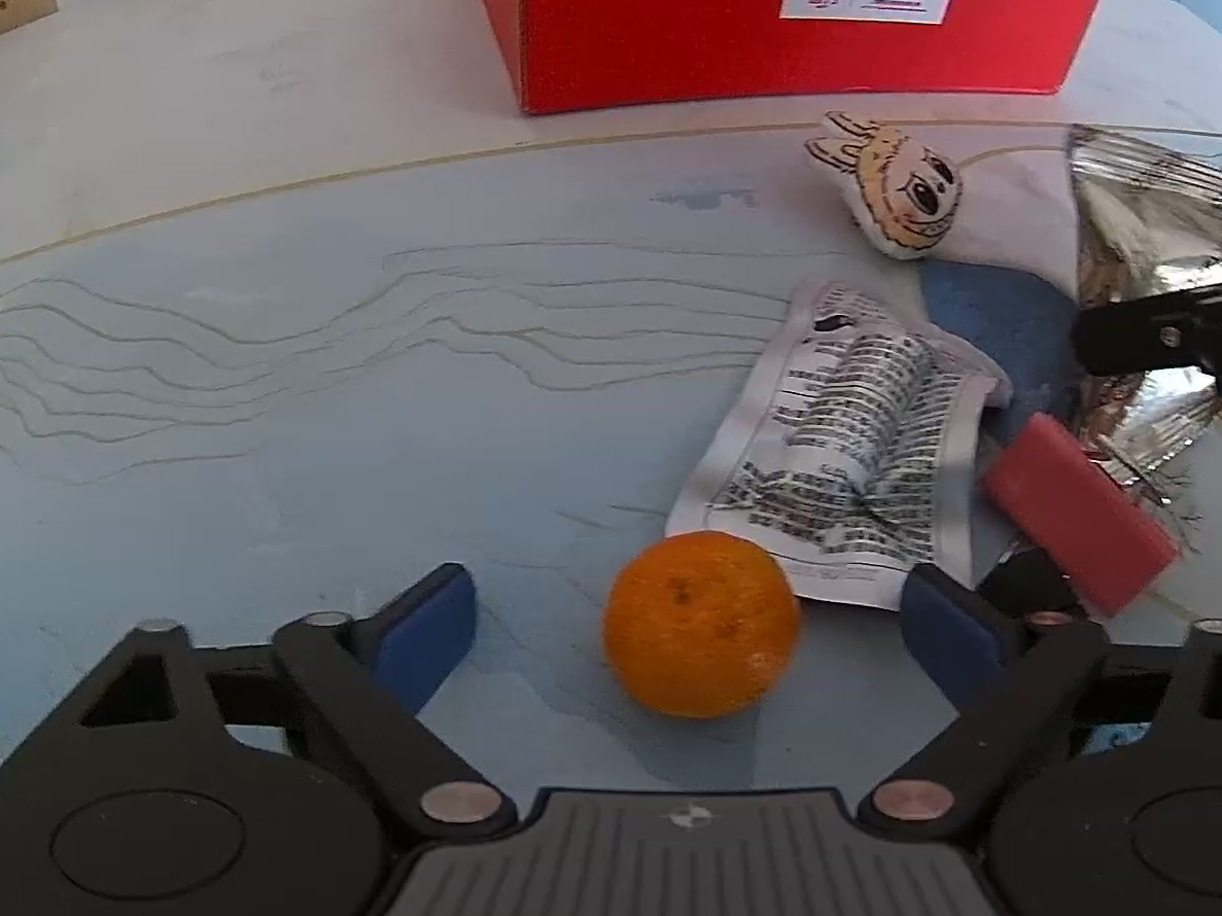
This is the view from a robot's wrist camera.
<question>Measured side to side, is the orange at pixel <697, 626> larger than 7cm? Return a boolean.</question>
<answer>False</answer>
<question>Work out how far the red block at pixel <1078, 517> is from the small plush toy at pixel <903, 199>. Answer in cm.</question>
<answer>11.4cm</answer>
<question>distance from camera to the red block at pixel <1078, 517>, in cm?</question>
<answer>16.4cm</answer>
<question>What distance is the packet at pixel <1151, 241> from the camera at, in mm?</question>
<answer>179mm</answer>
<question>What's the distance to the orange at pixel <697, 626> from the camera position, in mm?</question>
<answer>130mm</answer>
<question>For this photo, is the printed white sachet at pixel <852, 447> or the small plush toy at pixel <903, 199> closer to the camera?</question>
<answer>The printed white sachet</answer>
